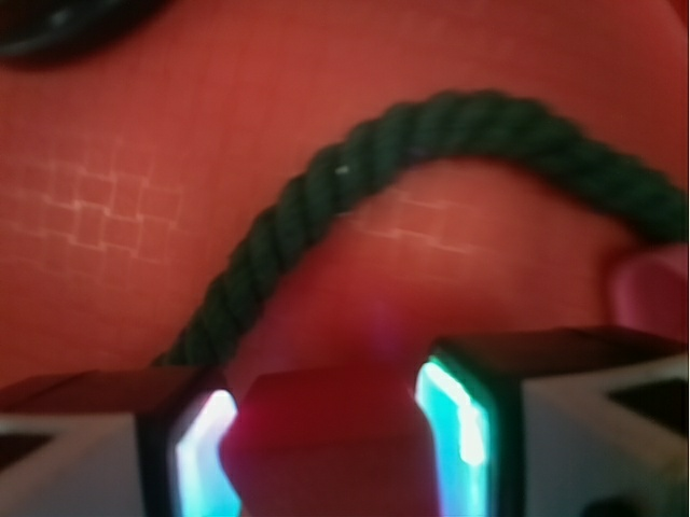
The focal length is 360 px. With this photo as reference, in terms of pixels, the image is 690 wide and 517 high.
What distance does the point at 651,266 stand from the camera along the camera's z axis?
6.8 cm

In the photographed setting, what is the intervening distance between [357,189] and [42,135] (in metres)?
0.08

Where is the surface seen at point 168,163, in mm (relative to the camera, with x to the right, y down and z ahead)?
(-36, -23, 80)

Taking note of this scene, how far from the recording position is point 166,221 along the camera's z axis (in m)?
0.08

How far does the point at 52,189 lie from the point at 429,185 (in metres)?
0.09

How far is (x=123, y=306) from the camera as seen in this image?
0.08 metres

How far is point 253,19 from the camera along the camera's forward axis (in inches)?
3.03

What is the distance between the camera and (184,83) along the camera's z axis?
78 millimetres

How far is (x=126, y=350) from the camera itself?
0.273ft

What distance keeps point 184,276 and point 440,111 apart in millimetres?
66

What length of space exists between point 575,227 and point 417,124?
4.5 centimetres

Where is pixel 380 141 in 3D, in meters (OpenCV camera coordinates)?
(0.010, -0.024, 0.069)

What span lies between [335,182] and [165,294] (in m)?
0.05

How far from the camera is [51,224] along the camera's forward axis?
8.1 cm

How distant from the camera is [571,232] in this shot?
0.08 meters

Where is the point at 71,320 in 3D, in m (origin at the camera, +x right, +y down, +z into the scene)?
(-0.062, 0.014, 0.083)

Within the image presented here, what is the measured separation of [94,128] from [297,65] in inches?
1.94

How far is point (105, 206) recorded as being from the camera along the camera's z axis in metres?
0.08
